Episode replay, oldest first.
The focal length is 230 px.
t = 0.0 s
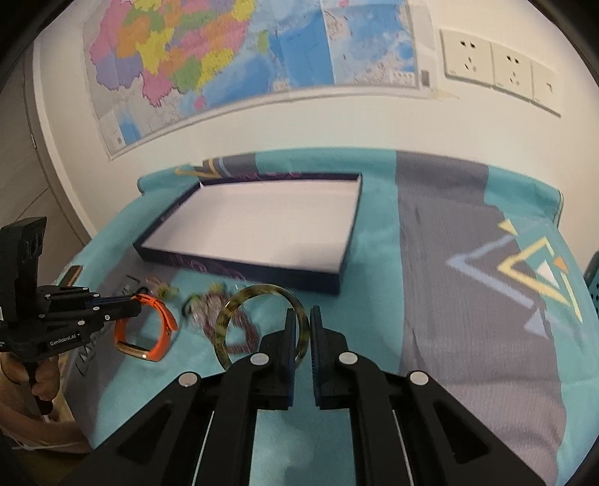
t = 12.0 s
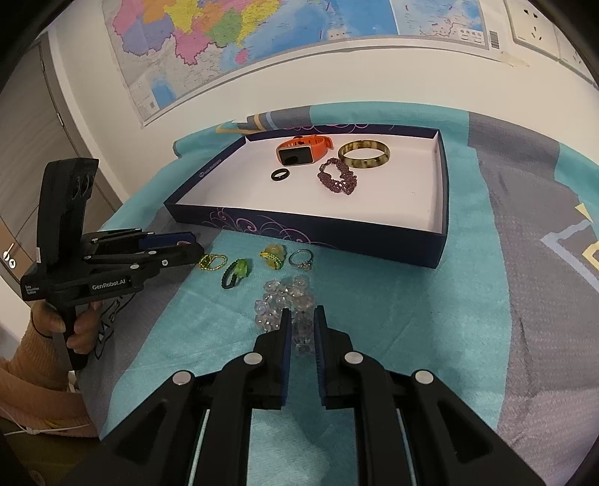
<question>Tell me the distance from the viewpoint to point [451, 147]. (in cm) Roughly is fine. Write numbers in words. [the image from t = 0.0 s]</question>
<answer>Twenty-nine centimetres.</answer>
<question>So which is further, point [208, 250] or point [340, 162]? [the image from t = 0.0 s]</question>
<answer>Point [340, 162].</answer>
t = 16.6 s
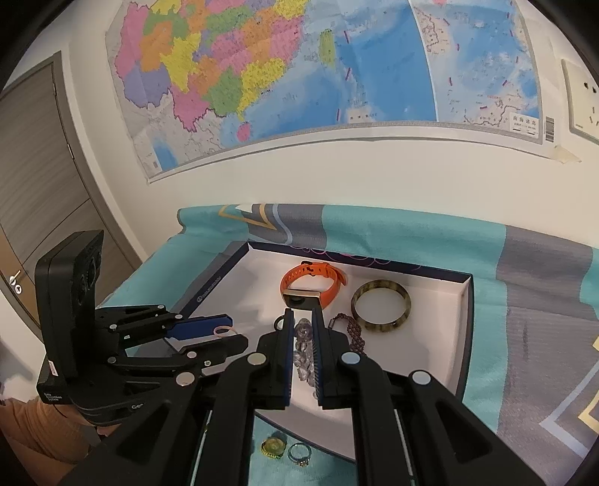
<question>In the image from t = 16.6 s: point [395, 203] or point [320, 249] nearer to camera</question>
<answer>Point [395, 203].</answer>
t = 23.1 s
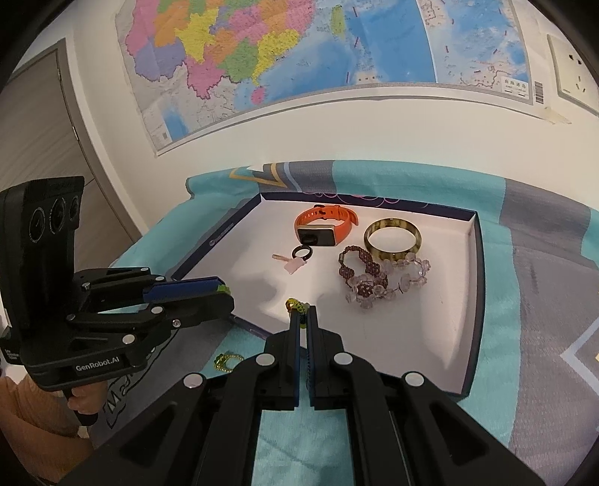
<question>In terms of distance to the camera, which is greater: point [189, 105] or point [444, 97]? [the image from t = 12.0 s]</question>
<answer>Point [189, 105].</answer>
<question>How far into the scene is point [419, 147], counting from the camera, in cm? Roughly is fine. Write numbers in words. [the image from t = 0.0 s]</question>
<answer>Thirty-one centimetres.</answer>
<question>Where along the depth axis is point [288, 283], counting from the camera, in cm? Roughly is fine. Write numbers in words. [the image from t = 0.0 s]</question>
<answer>Twenty-one centimetres.</answer>
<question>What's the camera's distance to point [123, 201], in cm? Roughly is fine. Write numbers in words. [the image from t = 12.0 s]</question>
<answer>One hundred ten centimetres.</answer>
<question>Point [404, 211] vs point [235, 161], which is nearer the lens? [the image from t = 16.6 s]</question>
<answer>Point [404, 211].</answer>
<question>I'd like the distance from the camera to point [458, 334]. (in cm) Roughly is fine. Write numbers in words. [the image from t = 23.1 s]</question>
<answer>Fourteen centimetres.</answer>
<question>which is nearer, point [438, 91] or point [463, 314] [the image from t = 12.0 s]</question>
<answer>Point [463, 314].</answer>
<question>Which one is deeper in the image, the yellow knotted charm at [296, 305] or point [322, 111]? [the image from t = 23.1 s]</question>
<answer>Point [322, 111].</answer>
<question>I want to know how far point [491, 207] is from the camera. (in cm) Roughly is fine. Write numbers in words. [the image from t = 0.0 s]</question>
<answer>Twenty-five centimetres.</answer>
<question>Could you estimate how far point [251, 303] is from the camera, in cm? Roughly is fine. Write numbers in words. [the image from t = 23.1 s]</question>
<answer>Twenty-two centimetres.</answer>
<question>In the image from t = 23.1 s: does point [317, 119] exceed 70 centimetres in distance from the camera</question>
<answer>Nope.</answer>
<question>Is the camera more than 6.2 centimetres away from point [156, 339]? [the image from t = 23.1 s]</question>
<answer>Yep.</answer>
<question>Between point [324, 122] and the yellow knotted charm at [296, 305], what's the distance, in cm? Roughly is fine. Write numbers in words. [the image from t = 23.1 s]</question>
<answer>Twenty-nine centimetres.</answer>
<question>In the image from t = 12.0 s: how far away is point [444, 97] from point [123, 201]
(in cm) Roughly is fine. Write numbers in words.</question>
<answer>One hundred sixty centimetres.</answer>
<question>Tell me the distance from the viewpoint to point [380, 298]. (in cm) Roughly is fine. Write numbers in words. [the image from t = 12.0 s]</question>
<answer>Thirteen centimetres.</answer>
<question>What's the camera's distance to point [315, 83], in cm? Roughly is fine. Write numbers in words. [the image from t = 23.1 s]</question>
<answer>Twenty-six centimetres.</answer>
